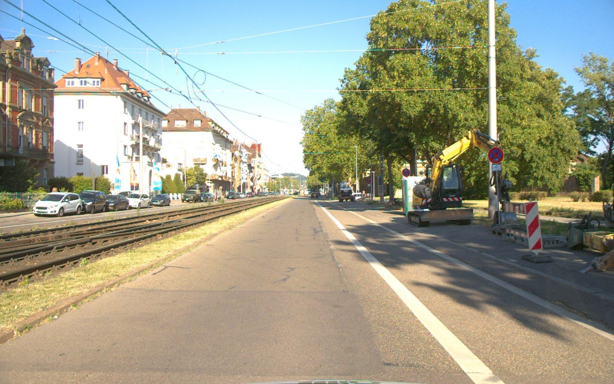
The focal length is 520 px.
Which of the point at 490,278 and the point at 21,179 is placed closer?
the point at 490,278

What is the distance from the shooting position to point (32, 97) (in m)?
53.5

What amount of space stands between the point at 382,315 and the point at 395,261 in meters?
5.46

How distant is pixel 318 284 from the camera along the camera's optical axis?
8.64 m

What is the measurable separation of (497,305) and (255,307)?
3.47 m

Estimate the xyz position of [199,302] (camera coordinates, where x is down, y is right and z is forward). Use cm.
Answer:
(151, -157, 721)

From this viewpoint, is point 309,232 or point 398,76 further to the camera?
point 398,76

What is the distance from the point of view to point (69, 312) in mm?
6463

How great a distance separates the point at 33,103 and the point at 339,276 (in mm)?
53609

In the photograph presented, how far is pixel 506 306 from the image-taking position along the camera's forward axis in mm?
7386

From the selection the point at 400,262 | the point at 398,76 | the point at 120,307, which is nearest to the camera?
the point at 120,307

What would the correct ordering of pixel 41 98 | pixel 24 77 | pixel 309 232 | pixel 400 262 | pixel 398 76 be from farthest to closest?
pixel 41 98 > pixel 24 77 > pixel 398 76 > pixel 309 232 > pixel 400 262

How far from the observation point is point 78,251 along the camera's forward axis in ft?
45.5

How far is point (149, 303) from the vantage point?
7067mm

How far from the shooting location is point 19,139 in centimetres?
5066

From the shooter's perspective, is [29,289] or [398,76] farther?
[398,76]

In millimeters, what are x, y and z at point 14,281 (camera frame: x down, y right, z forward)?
(1488, -5053, 8763)

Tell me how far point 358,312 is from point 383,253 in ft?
22.6

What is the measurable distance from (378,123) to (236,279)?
29075mm

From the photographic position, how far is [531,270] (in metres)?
10.5

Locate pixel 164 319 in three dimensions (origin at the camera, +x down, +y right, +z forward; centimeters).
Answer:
(150, -178, 623)

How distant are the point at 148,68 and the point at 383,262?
1375cm

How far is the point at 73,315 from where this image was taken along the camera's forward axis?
6397mm
